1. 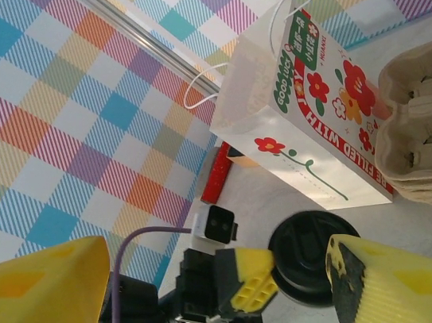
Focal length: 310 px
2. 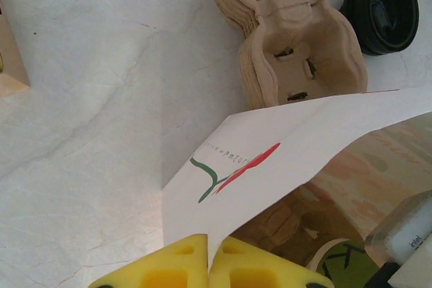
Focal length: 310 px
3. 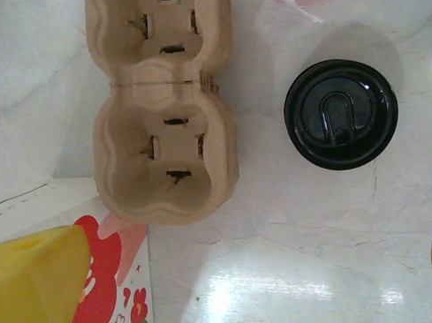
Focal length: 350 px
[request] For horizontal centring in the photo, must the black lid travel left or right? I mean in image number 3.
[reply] left
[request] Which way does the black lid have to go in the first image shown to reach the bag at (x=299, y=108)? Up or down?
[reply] up
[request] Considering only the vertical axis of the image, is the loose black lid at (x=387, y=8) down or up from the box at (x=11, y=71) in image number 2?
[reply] up
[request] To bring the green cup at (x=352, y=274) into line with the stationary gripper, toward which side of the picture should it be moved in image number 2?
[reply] left
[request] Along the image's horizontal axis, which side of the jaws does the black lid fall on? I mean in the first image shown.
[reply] right
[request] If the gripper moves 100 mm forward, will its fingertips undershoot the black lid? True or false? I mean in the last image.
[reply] True.
